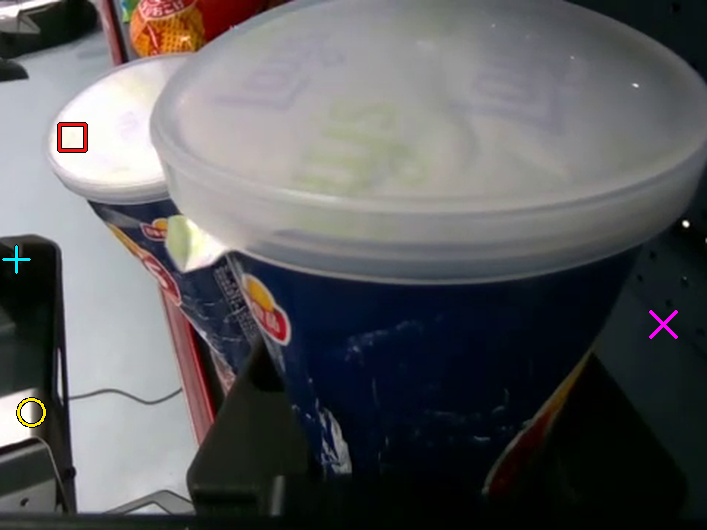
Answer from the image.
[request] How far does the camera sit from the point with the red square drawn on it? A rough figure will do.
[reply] Around 0.15 m
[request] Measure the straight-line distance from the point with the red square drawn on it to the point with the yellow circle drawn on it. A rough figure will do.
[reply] Around 0.38 m
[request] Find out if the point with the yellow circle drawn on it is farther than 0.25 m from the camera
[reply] Yes
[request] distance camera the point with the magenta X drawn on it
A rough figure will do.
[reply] Around 0.32 m
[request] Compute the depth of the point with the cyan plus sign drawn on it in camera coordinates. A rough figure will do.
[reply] Around 0.52 m
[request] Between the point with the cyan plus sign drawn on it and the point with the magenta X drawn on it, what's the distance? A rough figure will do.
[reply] Around 0.61 m
